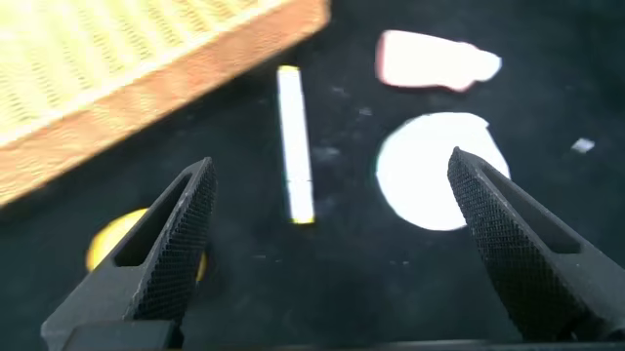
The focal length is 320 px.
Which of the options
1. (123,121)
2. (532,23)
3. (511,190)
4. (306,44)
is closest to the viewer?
(511,190)

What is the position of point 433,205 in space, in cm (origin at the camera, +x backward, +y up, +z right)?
(-28.3, -2.8, 11.4)

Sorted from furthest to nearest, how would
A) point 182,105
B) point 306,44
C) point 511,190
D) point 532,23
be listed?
point 532,23
point 306,44
point 182,105
point 511,190

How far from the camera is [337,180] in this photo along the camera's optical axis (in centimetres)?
29.4

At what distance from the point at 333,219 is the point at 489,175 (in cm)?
19.0

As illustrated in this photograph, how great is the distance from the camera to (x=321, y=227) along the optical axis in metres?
0.28

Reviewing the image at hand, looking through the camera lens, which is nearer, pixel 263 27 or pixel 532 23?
pixel 263 27

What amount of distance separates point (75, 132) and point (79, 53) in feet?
0.33

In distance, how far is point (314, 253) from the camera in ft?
0.90

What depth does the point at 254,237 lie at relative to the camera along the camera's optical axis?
10.78 inches

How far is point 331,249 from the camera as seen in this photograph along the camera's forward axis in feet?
0.91

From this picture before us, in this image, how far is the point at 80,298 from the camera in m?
0.07

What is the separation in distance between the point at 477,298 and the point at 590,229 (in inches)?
5.49

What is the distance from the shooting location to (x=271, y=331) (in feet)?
0.84

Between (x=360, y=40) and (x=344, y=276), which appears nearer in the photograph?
(x=344, y=276)

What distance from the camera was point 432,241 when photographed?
28.7 centimetres

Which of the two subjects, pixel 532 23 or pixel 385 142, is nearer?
pixel 385 142

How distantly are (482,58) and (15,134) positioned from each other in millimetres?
400

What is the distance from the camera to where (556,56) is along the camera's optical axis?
0.35 metres

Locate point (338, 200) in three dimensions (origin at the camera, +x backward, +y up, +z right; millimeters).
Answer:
(-289, -24, 29)

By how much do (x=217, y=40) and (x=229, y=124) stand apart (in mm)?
76

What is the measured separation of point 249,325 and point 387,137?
0.21 m

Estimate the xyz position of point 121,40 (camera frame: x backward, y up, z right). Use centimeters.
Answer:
(-30.2, 12.9, -17.8)
